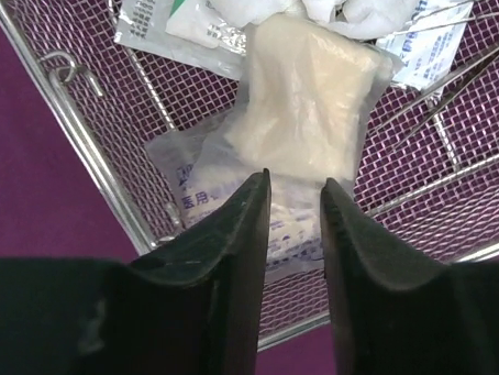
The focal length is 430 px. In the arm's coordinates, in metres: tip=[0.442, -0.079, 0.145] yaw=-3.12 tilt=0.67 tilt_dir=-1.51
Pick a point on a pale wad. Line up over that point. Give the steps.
Pale wad: at (307, 99)
Going straight down, the gripper lands at: (301, 126)
Error right in the image ≈ 0.002 m
Error up in the image ≈ 0.016 m
Image right, in the arm's axes = (cos(yaw), sin(yaw)) = (cos(-3.12), sin(-3.12)) = (-1.000, -0.022)
Image up, in the arm's axes = (-sin(yaw), cos(yaw)) = (0.022, -1.000)
Move = error right × image right + error up × image up = 0.002 × (-1.000, -0.022) + 0.016 × (0.022, -1.000) = (-0.002, -0.016) m
Target = tip + move = (0.442, -0.079) + (-0.002, -0.016) = (0.440, -0.095) m
Distance to move = √((-0.002)² + (-0.016)²) = 0.016 m
Lined up to begin with (within 0.02 m)? 0.016 < 0.02, so yes
